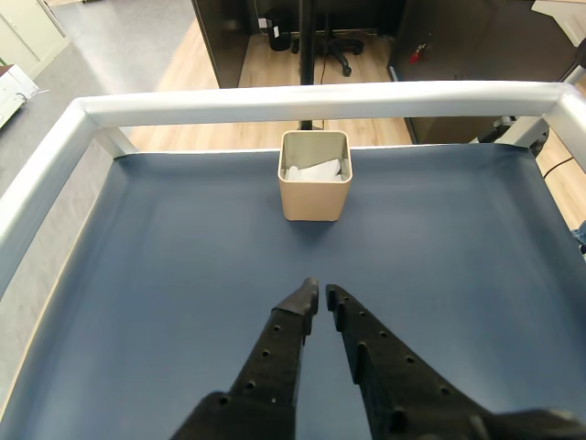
The camera is separated from the spot at pixel <450, 292> by 24.3 cm.
The actual distance between the spot at pixel <384, 315> and the spot at pixel <468, 321> is close to 8.5 cm.
From where the picture was taken, the spot at pixel <468, 321> is about 23.1 cm away.
The real-world distance between the spot at pixel <459, 303> and the spot at pixel <450, 292> is approximately 1.3 cm.
The spot at pixel <384, 315> is at a depth of 23.6 cm.
The camera sees the spot at pixel <459, 303> at a depth of 23.8 cm.
